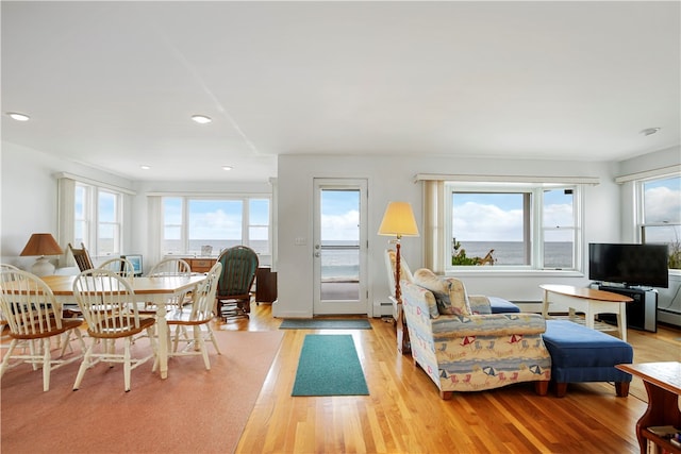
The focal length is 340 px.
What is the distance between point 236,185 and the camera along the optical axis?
7.56m

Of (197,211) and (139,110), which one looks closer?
(139,110)

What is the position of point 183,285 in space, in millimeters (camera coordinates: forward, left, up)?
(2881, 1311, -489)

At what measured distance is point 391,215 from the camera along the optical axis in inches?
149

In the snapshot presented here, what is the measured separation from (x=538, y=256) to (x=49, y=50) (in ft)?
20.0

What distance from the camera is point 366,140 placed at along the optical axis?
424 cm

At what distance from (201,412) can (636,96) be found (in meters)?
4.12

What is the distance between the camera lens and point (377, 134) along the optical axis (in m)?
3.98

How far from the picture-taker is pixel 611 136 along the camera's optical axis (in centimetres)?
399

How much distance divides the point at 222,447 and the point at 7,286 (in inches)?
88.8

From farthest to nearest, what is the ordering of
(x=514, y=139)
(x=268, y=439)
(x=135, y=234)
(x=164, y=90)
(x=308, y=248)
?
(x=135, y=234), (x=308, y=248), (x=514, y=139), (x=164, y=90), (x=268, y=439)

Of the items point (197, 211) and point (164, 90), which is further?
point (197, 211)

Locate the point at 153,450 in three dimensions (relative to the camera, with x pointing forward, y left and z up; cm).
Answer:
(186, 101, -121)

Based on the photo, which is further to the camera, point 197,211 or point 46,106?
point 197,211

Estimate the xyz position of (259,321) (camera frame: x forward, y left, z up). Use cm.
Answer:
(474, 112, -130)

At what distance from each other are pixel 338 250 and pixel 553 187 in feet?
11.4

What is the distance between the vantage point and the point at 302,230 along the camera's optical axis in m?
4.95

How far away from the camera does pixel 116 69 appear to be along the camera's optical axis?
2.41 meters

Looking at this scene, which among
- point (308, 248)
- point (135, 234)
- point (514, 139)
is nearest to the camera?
point (514, 139)

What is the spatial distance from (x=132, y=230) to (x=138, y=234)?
0.16 meters

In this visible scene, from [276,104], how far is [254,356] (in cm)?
237

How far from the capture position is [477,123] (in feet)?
11.7

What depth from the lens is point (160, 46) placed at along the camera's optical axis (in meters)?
2.11
